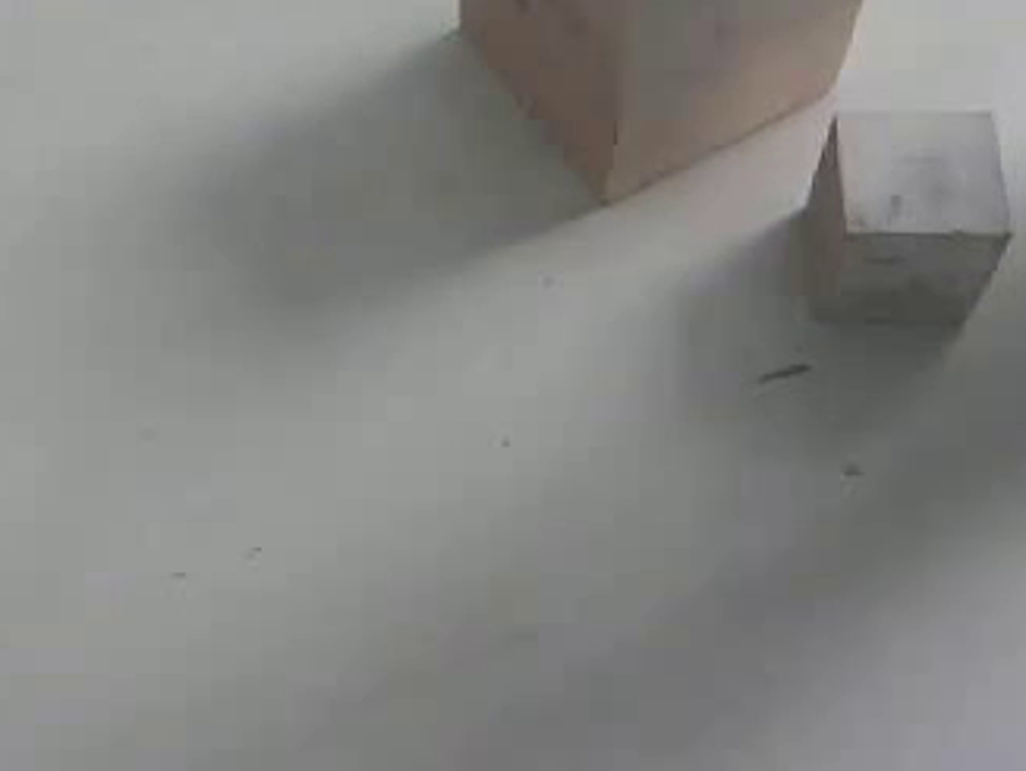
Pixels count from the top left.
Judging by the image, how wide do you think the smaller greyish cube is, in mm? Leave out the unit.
51
